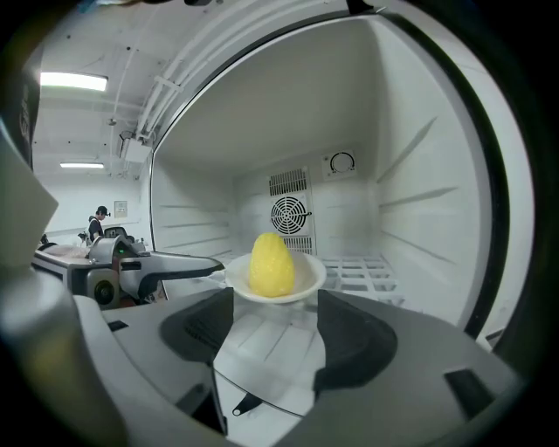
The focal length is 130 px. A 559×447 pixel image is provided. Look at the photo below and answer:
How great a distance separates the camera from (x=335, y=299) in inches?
2.82

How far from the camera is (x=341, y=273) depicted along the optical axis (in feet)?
0.524

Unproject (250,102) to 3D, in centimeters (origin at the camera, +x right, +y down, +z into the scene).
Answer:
(-3.3, -15.0, 12.6)

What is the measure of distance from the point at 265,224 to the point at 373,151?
0.868 ft

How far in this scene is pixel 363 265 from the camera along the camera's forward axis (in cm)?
17.3

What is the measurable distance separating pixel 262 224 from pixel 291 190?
110mm

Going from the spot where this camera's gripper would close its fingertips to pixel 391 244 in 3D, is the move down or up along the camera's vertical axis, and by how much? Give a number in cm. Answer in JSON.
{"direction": "up", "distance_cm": 2.7}

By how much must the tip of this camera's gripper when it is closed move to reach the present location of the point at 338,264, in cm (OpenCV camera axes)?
(10.6, 1.0, 9.1)

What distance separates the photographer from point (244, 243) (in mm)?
361

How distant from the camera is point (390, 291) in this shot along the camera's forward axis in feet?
0.329

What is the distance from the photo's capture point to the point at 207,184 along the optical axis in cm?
30.1

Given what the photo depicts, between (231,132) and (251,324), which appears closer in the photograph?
(231,132)

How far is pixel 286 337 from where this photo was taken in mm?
229

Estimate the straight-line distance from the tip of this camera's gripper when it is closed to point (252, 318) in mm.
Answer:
273

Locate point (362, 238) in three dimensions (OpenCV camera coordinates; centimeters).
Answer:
(16.2, 2.6, 22.4)

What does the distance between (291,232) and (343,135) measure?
0.707ft

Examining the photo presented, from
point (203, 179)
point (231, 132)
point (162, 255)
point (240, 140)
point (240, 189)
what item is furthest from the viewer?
point (240, 189)

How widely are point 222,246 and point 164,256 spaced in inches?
9.14

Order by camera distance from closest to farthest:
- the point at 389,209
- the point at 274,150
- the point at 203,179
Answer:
the point at 389,209 → the point at 274,150 → the point at 203,179

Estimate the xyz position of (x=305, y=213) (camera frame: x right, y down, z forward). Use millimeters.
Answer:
(58, -24, 269)

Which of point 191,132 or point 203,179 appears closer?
point 191,132

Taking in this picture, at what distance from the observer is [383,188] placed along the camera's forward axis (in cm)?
15.8

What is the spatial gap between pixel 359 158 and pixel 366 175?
0.035 metres

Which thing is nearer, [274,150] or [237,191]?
[274,150]

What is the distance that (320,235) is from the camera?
0.263 metres

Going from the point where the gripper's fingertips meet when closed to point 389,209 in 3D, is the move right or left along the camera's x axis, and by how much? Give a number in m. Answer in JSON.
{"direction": "right", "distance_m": 0.154}
